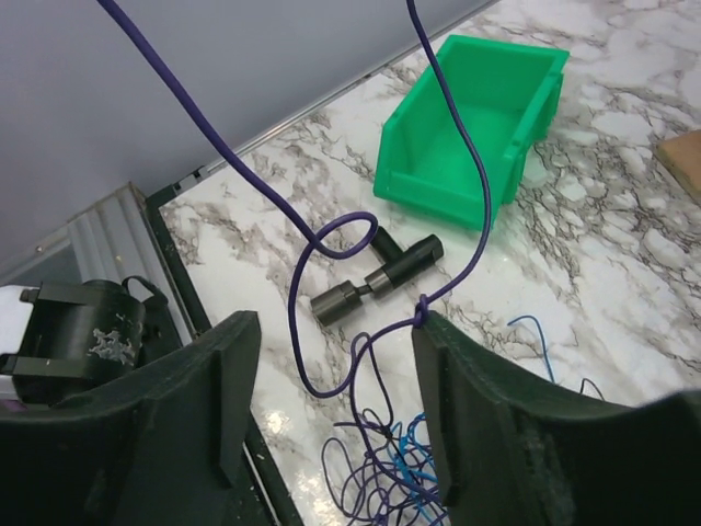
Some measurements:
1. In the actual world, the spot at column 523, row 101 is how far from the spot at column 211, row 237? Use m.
Looks like 0.365 m.
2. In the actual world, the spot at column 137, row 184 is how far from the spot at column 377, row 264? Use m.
Looks like 0.356 m.
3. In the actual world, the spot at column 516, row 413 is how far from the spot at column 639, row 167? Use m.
Looks like 0.438 m.
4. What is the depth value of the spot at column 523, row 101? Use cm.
About 44.6 cm.
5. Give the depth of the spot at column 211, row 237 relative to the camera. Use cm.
The camera is 48.0 cm from the spot at column 211, row 237.
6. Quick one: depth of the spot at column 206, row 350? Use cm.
About 10.4 cm.
